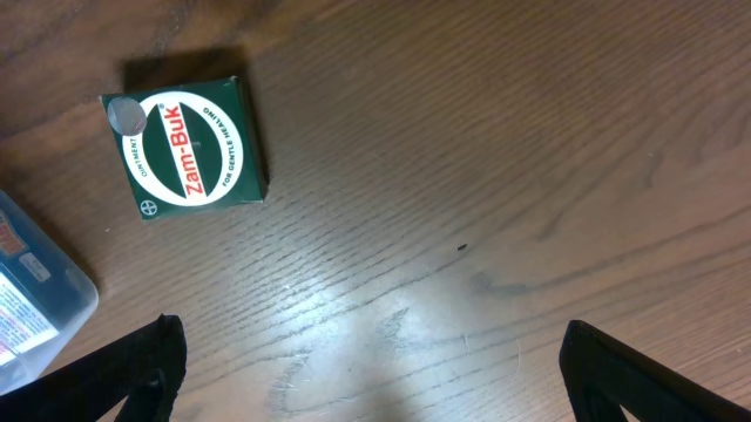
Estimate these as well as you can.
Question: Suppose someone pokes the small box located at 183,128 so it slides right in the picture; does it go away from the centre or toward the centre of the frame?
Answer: toward the centre

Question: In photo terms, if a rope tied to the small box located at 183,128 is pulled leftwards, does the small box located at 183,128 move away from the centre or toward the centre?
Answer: away from the centre

